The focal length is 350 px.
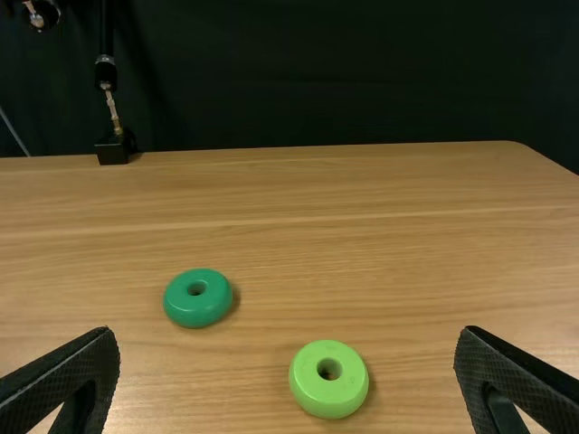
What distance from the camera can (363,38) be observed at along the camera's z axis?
60.5cm

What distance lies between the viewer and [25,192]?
0.493 metres

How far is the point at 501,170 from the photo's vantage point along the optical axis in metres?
0.528

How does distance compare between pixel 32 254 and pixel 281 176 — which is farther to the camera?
pixel 281 176

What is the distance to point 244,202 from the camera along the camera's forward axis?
45.9cm

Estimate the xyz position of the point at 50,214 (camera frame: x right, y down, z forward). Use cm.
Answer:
(-29.6, -0.5, 44.0)

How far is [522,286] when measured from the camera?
324 millimetres

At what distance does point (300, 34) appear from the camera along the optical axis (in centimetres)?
60.3

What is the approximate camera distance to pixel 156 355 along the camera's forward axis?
0.879 ft

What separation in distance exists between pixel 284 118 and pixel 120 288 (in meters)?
0.461

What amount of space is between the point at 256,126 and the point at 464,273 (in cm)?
47.5

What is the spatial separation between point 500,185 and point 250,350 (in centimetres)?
42.3

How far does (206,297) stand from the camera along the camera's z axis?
29.1cm

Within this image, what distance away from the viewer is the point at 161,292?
324mm

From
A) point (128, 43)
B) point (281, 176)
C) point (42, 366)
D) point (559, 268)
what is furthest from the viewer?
point (128, 43)

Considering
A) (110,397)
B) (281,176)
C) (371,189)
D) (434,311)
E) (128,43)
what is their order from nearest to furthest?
(110,397), (434,311), (371,189), (281,176), (128,43)

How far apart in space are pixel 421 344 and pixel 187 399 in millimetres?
178

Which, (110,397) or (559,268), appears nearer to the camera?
(110,397)

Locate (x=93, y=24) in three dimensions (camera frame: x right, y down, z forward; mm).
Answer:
(-317, -324, 579)

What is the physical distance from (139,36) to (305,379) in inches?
24.56

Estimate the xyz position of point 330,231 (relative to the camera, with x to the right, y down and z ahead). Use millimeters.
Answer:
(53, 15, 401)

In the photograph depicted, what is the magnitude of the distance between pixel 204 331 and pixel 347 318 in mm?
119

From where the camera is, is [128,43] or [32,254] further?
[128,43]
